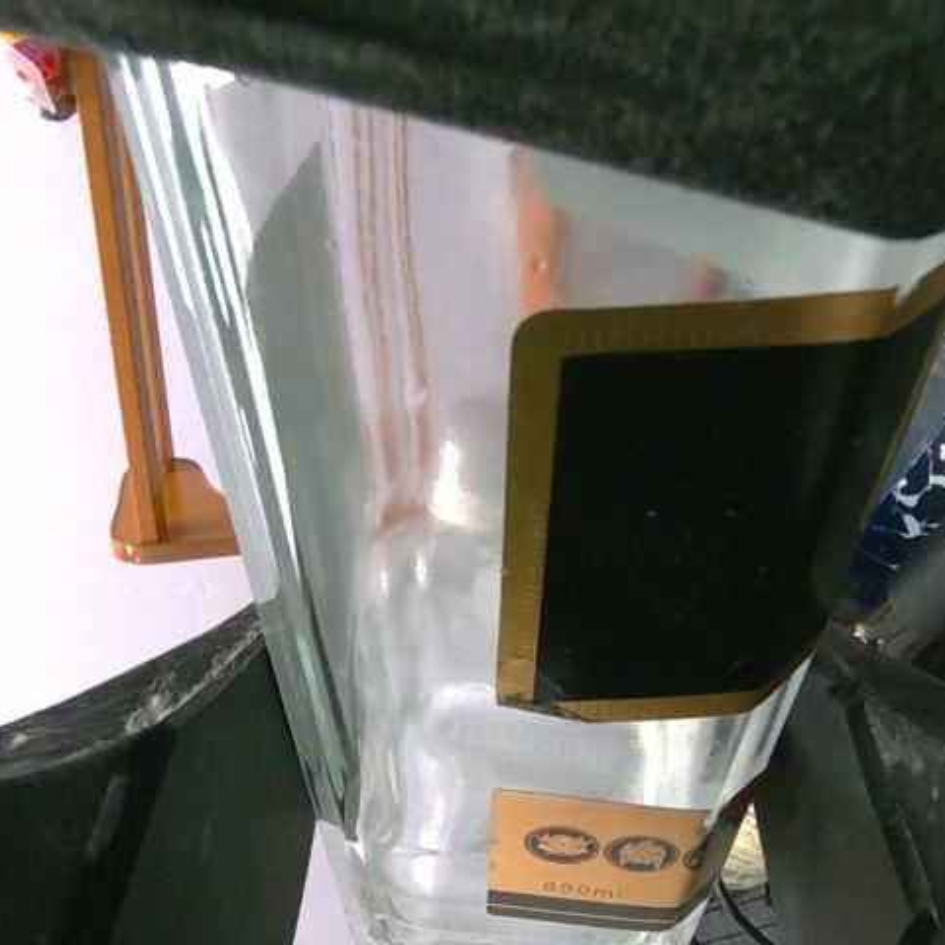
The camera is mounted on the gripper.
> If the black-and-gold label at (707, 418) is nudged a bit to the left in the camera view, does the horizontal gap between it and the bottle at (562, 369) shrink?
Yes
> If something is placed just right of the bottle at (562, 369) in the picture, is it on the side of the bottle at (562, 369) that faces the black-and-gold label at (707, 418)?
Yes
